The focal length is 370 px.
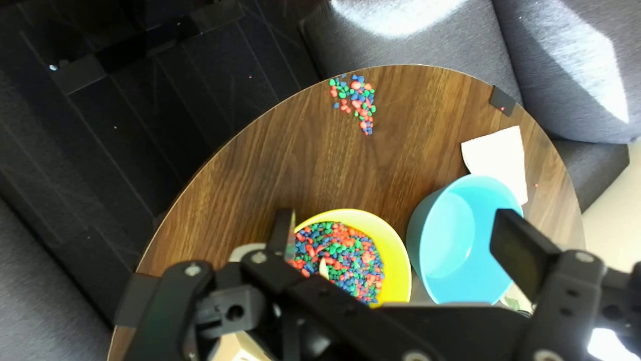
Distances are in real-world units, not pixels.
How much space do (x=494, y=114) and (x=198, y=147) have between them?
106.0 centimetres

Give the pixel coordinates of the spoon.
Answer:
[323,268]

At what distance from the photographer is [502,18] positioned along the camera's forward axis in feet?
4.36

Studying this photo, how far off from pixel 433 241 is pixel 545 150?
0.26 meters

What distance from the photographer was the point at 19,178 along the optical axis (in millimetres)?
1128

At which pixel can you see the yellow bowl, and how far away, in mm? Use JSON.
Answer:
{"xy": [397, 265], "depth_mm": 409}

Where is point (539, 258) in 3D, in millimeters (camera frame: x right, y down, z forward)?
(74, 26, 126)

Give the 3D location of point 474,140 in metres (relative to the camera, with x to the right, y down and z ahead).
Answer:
(0.212, -0.058, 0.513)

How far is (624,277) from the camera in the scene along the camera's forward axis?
11.4cm

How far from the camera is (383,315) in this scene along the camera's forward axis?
0.268ft

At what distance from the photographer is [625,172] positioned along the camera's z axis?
1.49m

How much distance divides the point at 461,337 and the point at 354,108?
36.8cm

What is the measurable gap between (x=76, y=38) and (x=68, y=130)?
11.28 inches

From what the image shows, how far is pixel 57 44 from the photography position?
1137 millimetres

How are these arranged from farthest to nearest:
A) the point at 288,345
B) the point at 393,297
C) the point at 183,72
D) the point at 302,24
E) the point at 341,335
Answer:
the point at 302,24, the point at 183,72, the point at 393,297, the point at 288,345, the point at 341,335

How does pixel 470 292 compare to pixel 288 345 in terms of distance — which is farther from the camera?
pixel 470 292

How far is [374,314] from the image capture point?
3.28 inches

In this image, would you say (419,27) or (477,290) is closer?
(477,290)

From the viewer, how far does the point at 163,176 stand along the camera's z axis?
128.6cm
